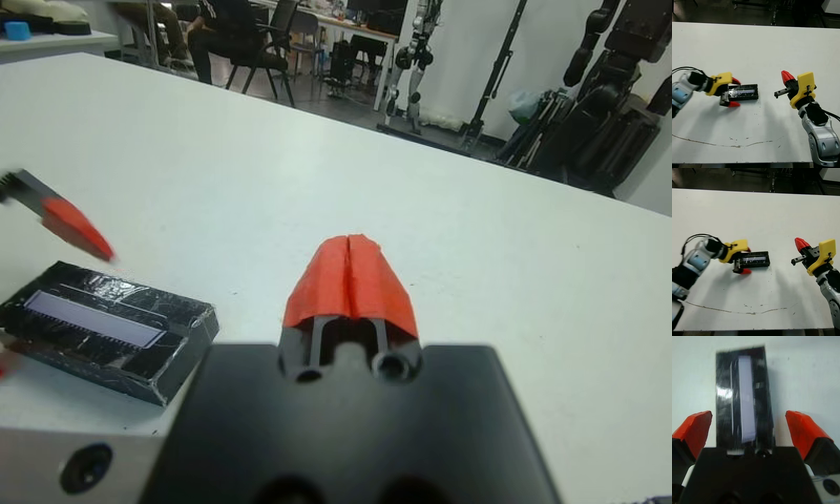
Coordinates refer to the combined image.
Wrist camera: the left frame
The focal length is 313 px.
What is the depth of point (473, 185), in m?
0.497
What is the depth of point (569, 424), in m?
0.207
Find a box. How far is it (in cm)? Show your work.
Position in the image: (127, 352)
Edges: (86, 380), (122, 279)
Size in pixels = √((122 - 86)² + (380 - 279)²) = 107 px
Physical size ≈ 6.2 cm
Distance = focal length · physical size / size in pixels = 313 · 6.2 / 107 = 18.1 cm
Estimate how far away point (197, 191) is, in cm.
34.6
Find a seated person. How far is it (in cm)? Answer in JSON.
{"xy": [226, 25], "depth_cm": 253.9}
